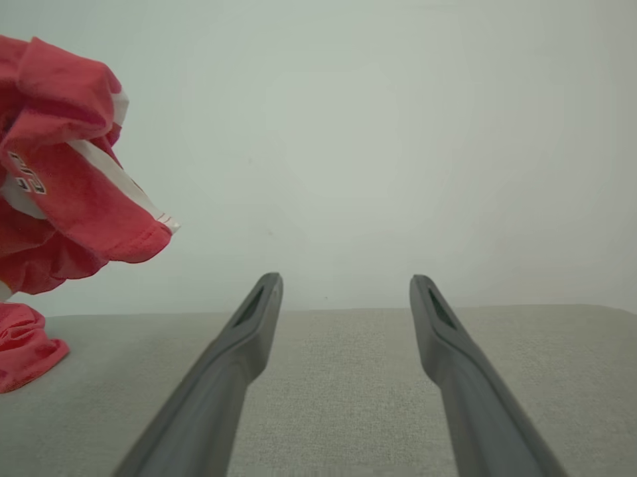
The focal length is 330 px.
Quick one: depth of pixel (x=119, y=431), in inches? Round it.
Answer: 11 inches
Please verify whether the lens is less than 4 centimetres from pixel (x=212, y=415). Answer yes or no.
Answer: no
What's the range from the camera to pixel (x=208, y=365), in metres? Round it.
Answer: 0.08 metres
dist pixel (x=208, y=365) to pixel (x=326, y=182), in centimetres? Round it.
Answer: 61 centimetres
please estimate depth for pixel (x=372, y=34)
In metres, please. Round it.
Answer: 0.58 metres
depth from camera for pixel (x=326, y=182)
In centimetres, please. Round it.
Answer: 67 centimetres
